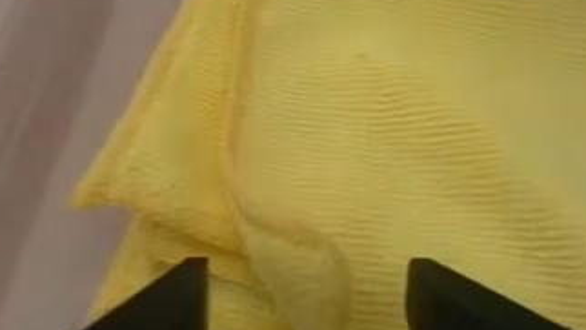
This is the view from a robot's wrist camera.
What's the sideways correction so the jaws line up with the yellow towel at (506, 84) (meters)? right 0.051
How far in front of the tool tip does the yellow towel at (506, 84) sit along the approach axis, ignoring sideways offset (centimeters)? 5.3
